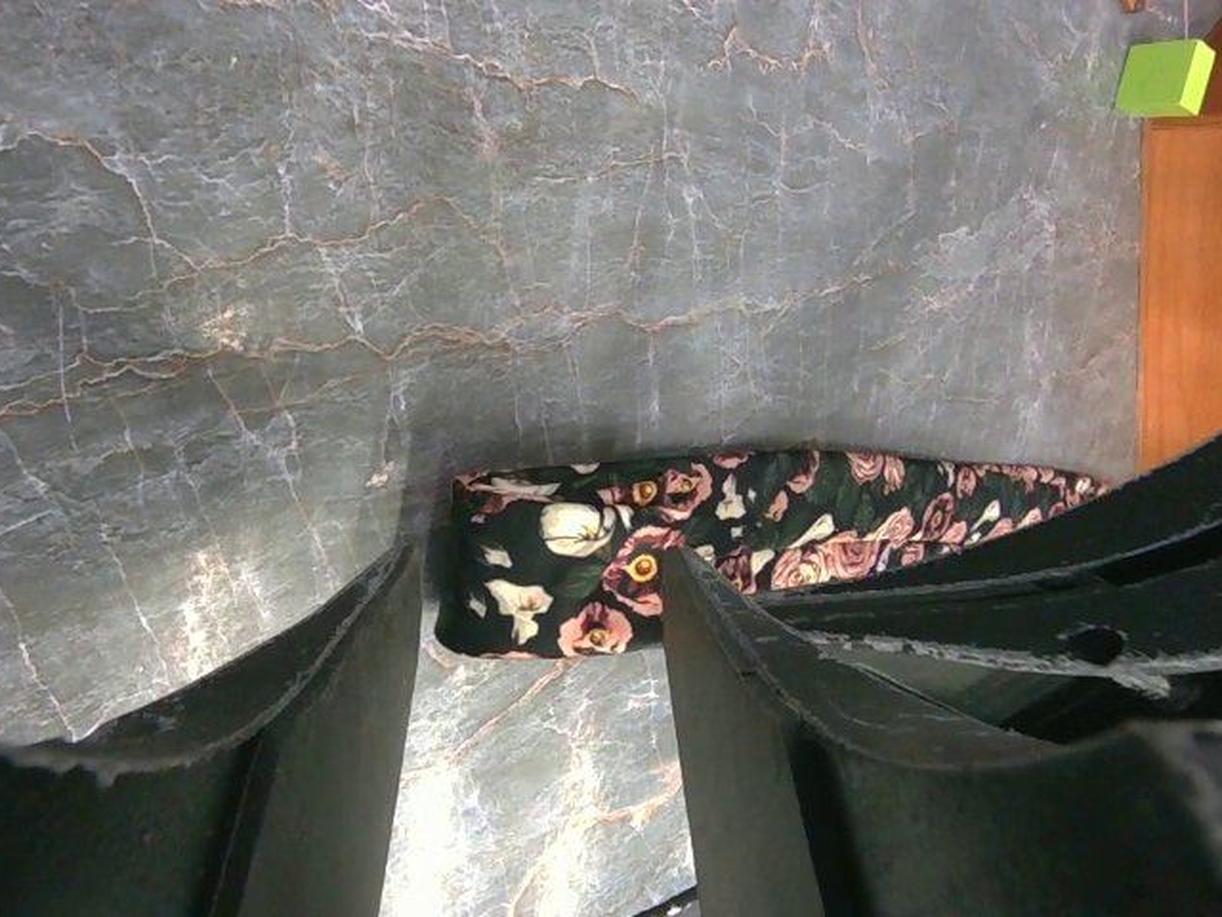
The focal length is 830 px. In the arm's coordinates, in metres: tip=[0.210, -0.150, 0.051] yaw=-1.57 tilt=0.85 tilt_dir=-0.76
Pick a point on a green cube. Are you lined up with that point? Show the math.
Green cube: pixel (1171, 65)
Going straight down, the gripper lands at: (460, 521)
Error right in the image ≈ 0.342 m
Error up in the image ≈ 0.115 m
Image right, in the arm's axes = (cos(yaw), sin(yaw)) = (cos(-1.57), sin(-1.57)) = (0.001, -1.000)
Image up, in the arm's axes = (-sin(yaw), cos(yaw)) = (1.000, 0.001)
Move = error right * image right + error up * image up = 0.342 * (0.001, -1.000) + 0.115 * (1.000, 0.001) = (0.115, -0.342) m
New position = tip + move = (0.210, -0.150) + (0.115, -0.342) = (0.325, -0.492) m
Distance to move = sqrt(0.115^2 + (-0.342)^2) = 0.361 m
Lined up (within 0.02 m)? 0.361 >= 0.02, so no
